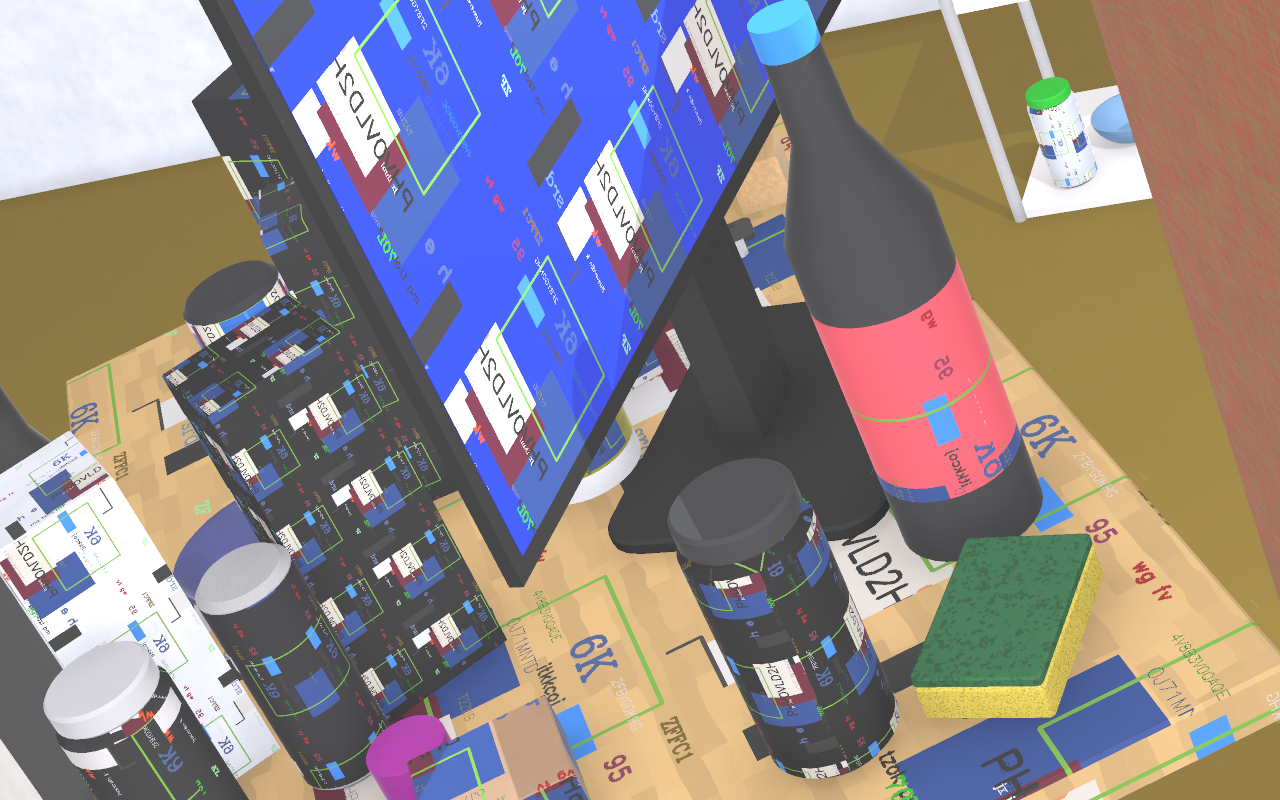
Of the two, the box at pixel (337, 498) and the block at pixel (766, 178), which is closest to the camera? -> The box.
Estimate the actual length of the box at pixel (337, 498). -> Roughly 0.7 feet.
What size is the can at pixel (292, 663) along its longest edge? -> Roughly 0.5 feet.
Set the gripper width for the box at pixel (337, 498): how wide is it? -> Roughly 0.3 feet.
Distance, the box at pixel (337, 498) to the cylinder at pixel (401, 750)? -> Roughly 0.4 feet.
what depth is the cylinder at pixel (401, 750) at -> Roughly 4.1 feet.
